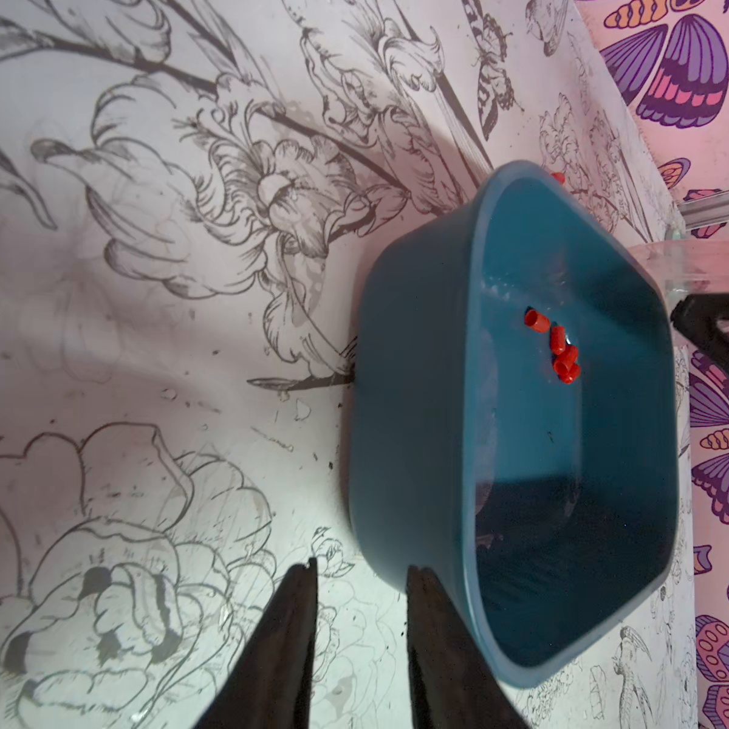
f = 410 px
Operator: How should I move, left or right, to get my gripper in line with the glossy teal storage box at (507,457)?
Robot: Right.
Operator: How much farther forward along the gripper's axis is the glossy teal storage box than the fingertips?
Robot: 0.127 m.
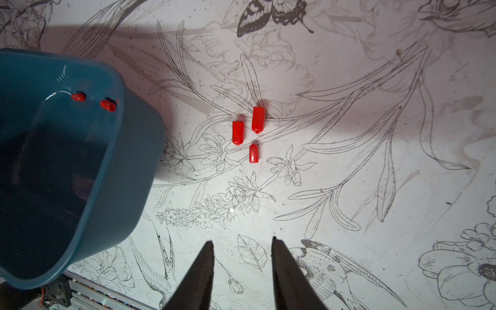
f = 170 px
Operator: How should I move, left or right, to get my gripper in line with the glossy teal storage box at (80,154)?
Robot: Left.
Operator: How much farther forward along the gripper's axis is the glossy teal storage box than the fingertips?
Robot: 0.146 m.
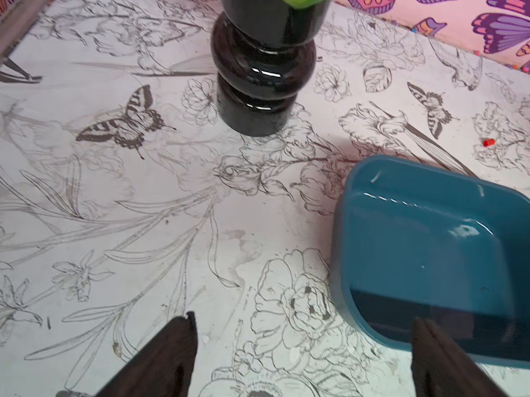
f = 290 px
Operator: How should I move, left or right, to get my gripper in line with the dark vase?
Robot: Left.
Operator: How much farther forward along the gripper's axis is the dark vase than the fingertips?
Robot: 0.189 m.
